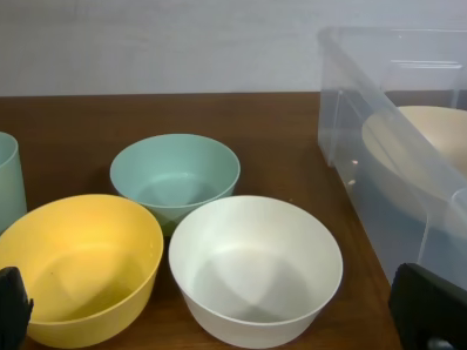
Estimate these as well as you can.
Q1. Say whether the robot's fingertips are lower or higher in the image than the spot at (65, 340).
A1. In the image, the robot's fingertips appear higher than the spot at (65, 340).

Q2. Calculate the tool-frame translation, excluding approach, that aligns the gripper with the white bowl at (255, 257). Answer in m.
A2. The gripper should go 0.035 metres right and 0.147 metres down.

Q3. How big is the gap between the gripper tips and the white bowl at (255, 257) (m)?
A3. I estimate 0.232 metres.

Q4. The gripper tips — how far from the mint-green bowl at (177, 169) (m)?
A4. That's about 0.323 metres.

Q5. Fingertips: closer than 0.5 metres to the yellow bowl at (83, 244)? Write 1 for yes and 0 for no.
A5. 1

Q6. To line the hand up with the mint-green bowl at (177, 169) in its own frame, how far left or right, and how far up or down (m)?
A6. You'd move 0.039 metres left and 0.129 metres down.

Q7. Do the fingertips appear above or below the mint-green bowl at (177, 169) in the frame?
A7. The fingertips appear below the mint-green bowl at (177, 169) in the frame.

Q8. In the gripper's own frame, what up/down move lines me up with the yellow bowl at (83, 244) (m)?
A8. Shift 0.140 metres down.

